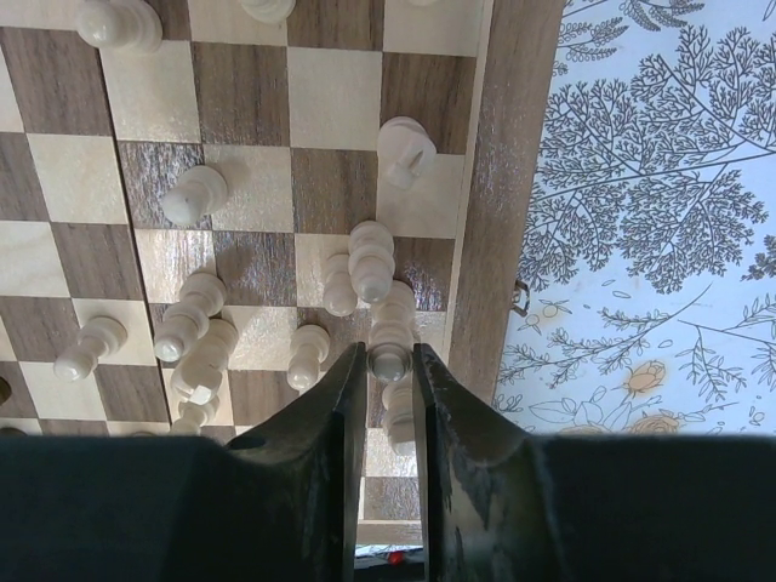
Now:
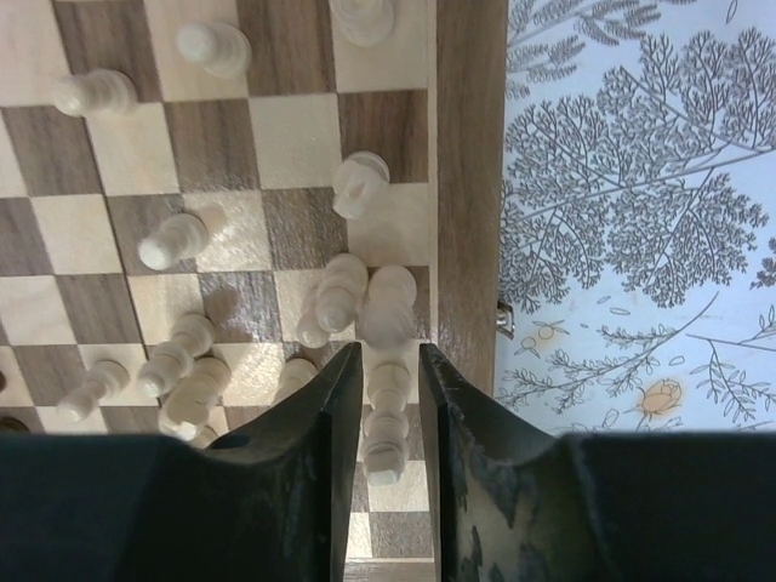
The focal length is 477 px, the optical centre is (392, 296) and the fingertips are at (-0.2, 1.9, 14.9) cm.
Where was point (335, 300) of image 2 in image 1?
[375, 271]
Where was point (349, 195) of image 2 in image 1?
[404, 164]
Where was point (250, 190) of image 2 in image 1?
[278, 147]
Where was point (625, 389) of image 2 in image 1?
[615, 368]
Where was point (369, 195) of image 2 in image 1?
[424, 166]
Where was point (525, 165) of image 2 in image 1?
[553, 145]
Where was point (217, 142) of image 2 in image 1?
[248, 91]
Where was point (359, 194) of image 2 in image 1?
[415, 164]
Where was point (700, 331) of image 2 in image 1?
[690, 317]
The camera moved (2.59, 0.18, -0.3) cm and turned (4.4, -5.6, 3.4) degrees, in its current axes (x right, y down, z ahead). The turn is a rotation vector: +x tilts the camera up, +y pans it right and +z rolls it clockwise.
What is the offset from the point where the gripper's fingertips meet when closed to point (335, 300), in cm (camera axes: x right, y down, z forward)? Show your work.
In image 1: (375, 271)
Lens distortion: small
With the camera's turn undone = (375, 271) rotated by (-4.4, 5.6, -3.4) degrees = (421, 307)
Disparity in x = 421 − 335 = 86 px
Pixels from centre = 421 − 392 = 29 px
Depth = (focal length × move right − pixels from centre × move ahead) ÷ disparity = (477 × 2.59 − 29 × (-0.3)) ÷ 86 = (1235.43 − (-8.7)) ÷ 86 = 1244.13 ÷ 86 = 14.5 cm
Right of the camera = (x − centre x) × depth ÷ focal length = (335 − 392) × 14.5 ÷ 477 = -1.7 cm
Down from the camera = (y − centre y) × depth ÷ focal length = (300 − 296) × 14.5 ÷ 477 = 0.1 cm
From the fingertips = (right, down, depth) − fingertips = (-1.7, 0.1, 14.5) − (-0.2, 1.9, 14.9) = (-1.5, -1.8, -0.4) cm
Between the fingers? maybe
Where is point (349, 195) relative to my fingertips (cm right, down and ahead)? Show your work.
In image 1: (404, 164)
Lens distortion: small
With the camera's turn undone = (404, 164) rotated by (-4.4, 5.6, -3.4) degrees = (444, 200)
Disparity in x = 444 − 349 = 95 px
Pixels from centre = 444 − 392 = 52 px
Depth = (focal length × move right − pixels from centre × move ahead) ÷ disparity = (477 × 2.59 − 52 × (-0.3)) ÷ 95 = (1235.43 − (-15.6)) ÷ 95 = 1251.03 ÷ 95 = 13.2 cm
Right of the camera = (x − centre x) × depth ÷ focal length = (349 − 392) × 13.2 ÷ 477 = -1.2 cm
Down from the camera = (y − centre y) × depth ÷ focal length = (195 − 296) × 13.2 ÷ 477 = -2.8 cm
From the fingertips = (right, down, depth) − fingertips = (-1.2, -2.8, 13.2) − (-0.2, 1.9, 14.9) = (-1.0, -4.7, -1.7) cm
Between the fingers? no
